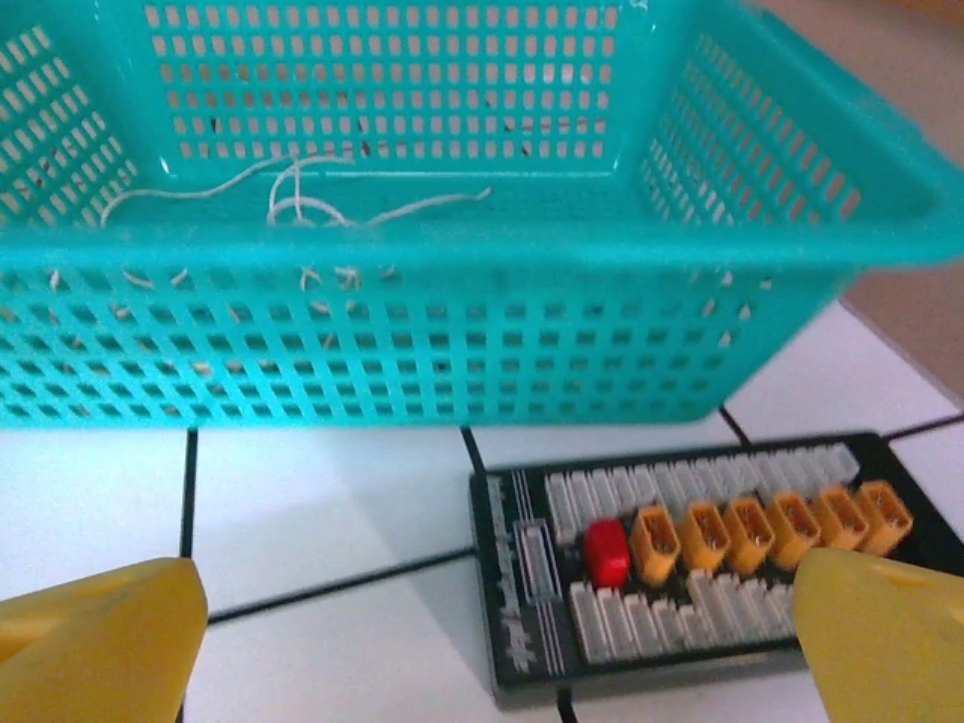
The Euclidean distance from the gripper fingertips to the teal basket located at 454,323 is 3.3 inches.
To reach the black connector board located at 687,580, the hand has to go right.
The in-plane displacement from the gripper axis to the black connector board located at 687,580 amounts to 2.2 inches right and 2.1 inches down.
